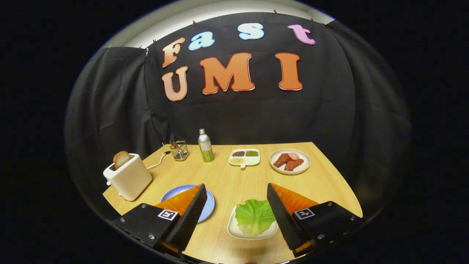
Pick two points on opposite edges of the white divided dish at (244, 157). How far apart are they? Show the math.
True size ≈ 17.1 cm
Opposite edges: (228, 158), (259, 158)
Size in the image = 259 - 228 = 31 px
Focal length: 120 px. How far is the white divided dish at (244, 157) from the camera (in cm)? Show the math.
Distance from the camera = focal length × true size / size in the image = 120 × 17.1 / 31 = 66.2 cm
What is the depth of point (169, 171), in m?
0.570
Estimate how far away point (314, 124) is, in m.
0.737
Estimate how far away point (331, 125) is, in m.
0.701
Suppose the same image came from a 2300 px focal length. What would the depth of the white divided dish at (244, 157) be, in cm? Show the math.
Distance from the camera = focal length × true size / size in the image = 2300 × 17.1 / 31 = 1268.7 cm
